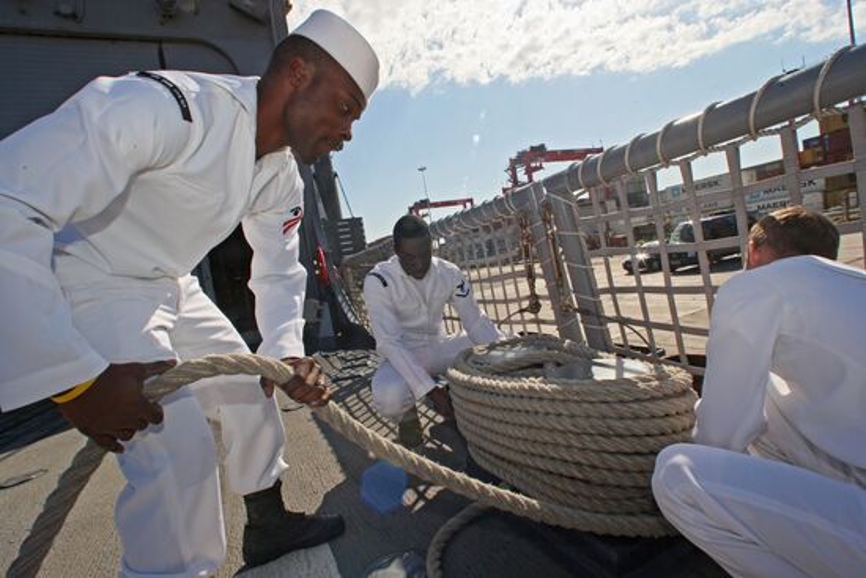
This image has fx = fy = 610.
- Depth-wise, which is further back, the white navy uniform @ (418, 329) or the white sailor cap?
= white navy uniform
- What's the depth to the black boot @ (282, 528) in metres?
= 1.95
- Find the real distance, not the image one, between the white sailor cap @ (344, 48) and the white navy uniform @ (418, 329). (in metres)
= 1.78
